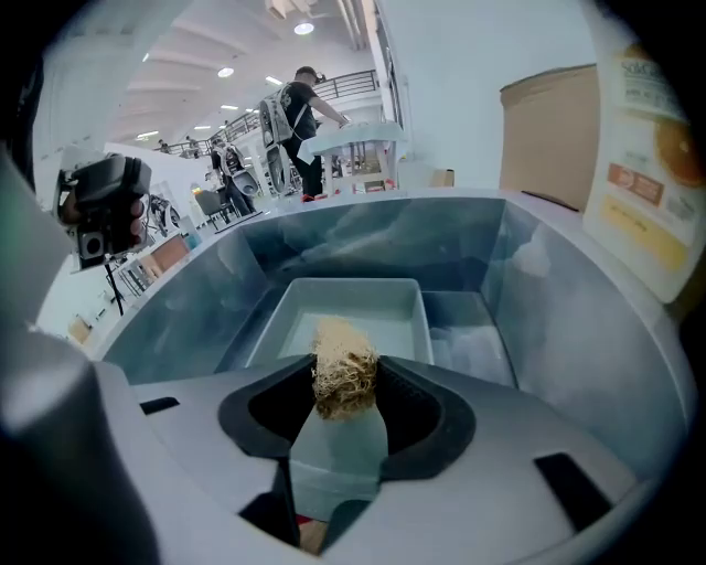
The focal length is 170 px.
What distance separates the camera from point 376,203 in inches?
6.34

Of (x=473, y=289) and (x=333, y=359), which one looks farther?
(x=473, y=289)

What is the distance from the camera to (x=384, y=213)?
16.6cm

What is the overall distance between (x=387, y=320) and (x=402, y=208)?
12.8cm

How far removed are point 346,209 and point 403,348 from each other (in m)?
0.160

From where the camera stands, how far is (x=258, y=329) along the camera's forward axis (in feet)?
0.682

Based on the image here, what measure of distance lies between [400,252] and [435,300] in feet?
0.273

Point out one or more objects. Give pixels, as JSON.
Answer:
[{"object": "steel sink", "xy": [573, 331]}, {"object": "orange-printed carton", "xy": [651, 177]}, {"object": "pale grey-green rectangular pan", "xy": [346, 316]}]

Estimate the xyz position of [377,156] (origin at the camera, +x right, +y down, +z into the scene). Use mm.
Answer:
(181, -772, 920)

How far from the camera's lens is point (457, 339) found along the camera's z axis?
16.2cm

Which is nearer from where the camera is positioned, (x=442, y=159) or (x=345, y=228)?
(x=345, y=228)

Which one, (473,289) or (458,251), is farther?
(473,289)

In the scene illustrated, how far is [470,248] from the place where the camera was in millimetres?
169

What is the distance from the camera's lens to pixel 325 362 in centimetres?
8.9

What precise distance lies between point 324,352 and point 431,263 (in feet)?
0.534

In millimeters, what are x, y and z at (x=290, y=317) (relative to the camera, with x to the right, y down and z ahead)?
(-74, 50, 200)

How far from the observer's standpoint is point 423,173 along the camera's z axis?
74.9 centimetres

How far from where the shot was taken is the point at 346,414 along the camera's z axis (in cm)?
8.3
